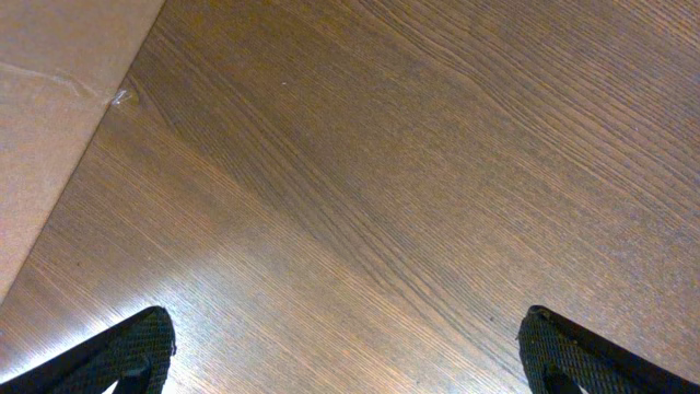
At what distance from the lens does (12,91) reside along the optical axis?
0.911 ft

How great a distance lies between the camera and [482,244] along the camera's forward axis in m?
0.28

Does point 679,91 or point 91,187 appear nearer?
point 679,91

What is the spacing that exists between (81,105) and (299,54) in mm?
205

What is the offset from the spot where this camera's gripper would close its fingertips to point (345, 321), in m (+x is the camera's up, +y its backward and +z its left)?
(-0.072, -0.209, 0.005)

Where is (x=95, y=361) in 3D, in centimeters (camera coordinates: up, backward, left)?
(-3.1, -6.7, 4.9)

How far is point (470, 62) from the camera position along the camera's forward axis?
0.891 ft

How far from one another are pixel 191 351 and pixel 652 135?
0.42 metres

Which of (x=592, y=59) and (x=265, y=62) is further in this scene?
(x=265, y=62)

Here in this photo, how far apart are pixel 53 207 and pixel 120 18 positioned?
0.642 feet

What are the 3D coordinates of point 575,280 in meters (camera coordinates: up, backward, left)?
(-0.063, -0.270, -0.171)

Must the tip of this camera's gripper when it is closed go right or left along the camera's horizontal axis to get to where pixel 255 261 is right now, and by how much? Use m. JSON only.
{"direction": "left", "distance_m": 0.085}

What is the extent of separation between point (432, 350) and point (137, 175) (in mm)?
307

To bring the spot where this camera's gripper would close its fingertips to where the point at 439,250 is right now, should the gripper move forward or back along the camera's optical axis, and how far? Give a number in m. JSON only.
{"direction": "forward", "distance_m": 0.191}

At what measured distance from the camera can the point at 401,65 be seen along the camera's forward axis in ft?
0.92

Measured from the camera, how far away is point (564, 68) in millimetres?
261

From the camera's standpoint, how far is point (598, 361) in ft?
0.22

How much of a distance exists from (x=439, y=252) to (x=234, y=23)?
0.26m

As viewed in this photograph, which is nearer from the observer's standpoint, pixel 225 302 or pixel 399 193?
pixel 399 193

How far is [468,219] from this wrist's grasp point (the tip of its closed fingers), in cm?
20.8

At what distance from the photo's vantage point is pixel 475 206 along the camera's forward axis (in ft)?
0.91

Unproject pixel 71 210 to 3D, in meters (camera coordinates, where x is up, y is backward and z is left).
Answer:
(-0.012, -0.344, 0.275)

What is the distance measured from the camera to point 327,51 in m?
0.29

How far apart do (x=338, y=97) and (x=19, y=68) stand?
0.815 feet

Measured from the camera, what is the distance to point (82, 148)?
1.103 ft
